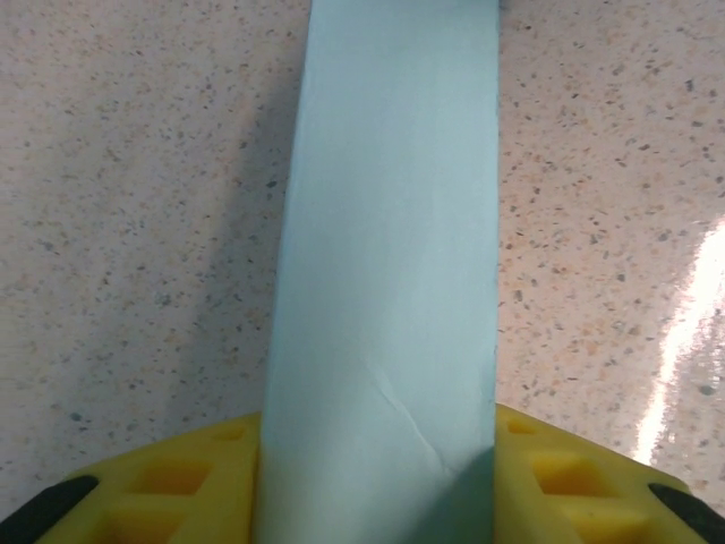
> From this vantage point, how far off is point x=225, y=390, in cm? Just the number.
18.7
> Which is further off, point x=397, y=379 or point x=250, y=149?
point x=250, y=149
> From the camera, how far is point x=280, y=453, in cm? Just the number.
7.0
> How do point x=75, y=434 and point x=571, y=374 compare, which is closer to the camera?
point x=571, y=374
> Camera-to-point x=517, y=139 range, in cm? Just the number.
19.0
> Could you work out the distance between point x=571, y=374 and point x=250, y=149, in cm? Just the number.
17.1
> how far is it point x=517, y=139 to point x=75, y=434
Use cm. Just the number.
23.4
